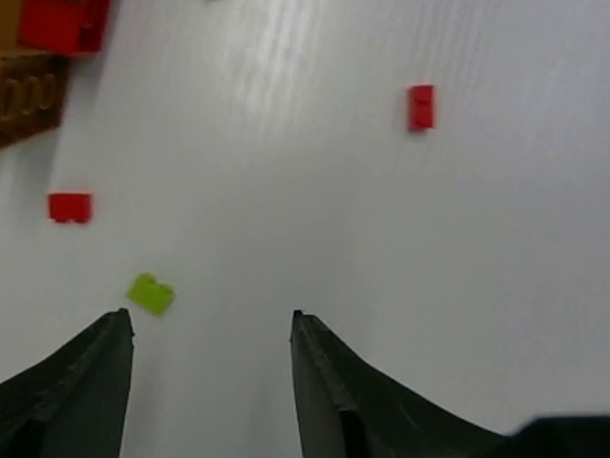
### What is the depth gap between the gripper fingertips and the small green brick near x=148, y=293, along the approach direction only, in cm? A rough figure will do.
6

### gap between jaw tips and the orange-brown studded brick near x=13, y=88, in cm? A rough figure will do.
10

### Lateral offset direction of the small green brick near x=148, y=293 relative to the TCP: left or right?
left

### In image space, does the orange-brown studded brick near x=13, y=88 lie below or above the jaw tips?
above

